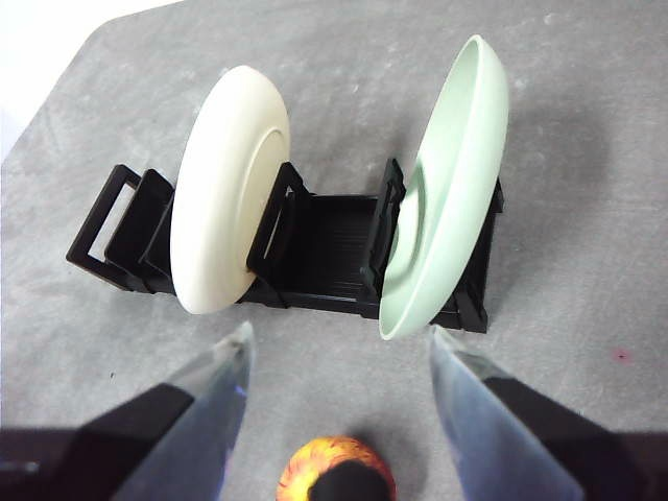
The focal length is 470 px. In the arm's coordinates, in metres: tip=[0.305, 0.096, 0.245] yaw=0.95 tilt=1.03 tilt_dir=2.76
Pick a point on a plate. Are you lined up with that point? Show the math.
Plate: pixel (444, 208)
Spot straight below the gripper: (464, 478)
Gap right in the picture ~ 0.028 m (measured in the arm's xy plane; from this camera angle, the point appears left of the landing spot)
Gap up in the picture ~ 0.088 m
Picture right, in the arm's axes = (cos(yaw), sin(yaw)) = (cos(0.95), sin(0.95)) = (0.582, 0.813)
Picture up, in the arm's axes = (-sin(yaw), cos(yaw)) = (-0.813, 0.582)
Move = gap right * picture right + gap up * picture up = 0.028 * (0.582, 0.813) + 0.088 * (-0.813, 0.582) = (-0.055, 0.074) m
Target = tip + move = (0.305, 0.096) + (-0.055, 0.074) = (0.250, 0.170) m
Length of the move = sqrt((-0.055)**2 + 0.074**2) = 0.092 m
Lined up (within 0.02 m)? 0.092 >= 0.02, so no
